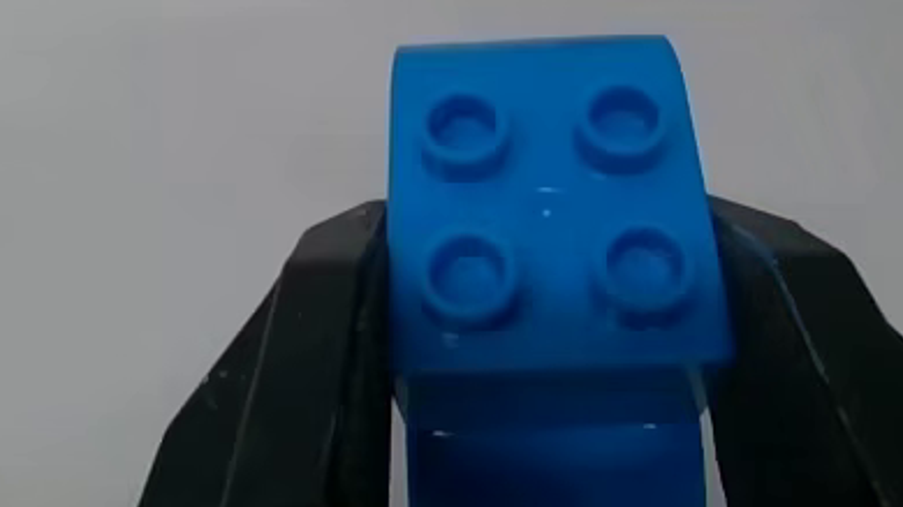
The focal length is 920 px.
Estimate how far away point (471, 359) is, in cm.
8.0
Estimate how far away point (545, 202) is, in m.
0.09
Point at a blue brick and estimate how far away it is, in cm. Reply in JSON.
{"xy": [559, 297], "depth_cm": 8.2}
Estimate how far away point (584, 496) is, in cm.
8.7
